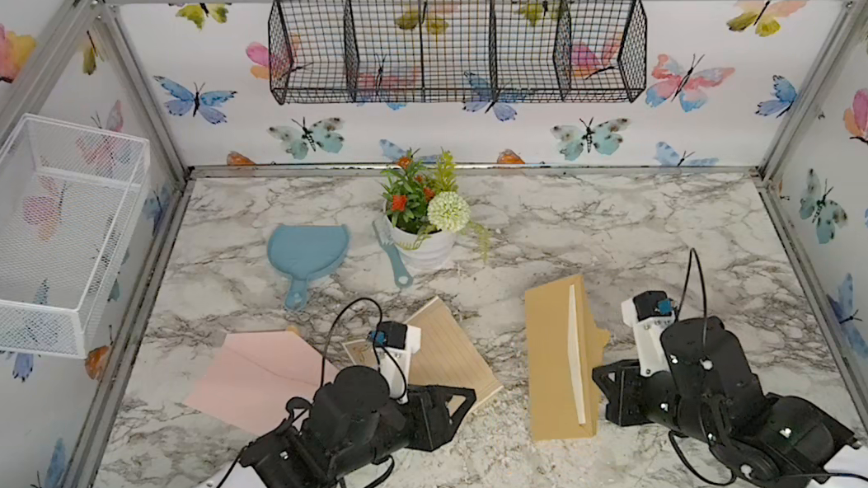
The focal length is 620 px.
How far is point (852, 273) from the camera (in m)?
1.043
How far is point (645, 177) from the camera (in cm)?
123.6
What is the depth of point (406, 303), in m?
1.043
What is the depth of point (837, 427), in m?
0.537
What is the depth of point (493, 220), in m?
1.167
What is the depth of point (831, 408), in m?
0.930
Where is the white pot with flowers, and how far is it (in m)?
(424, 209), 0.969 m
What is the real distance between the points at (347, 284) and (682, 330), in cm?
61.3
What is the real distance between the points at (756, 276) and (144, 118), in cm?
112.8
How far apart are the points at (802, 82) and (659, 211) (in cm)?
33.2
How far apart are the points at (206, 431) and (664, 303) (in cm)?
66.4
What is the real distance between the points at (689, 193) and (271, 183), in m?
0.818
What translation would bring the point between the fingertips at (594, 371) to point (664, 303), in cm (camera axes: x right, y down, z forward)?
5.6, -9.6, -9.2
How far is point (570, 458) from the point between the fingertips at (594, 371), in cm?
17.5
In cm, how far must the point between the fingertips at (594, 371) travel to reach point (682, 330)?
19.5
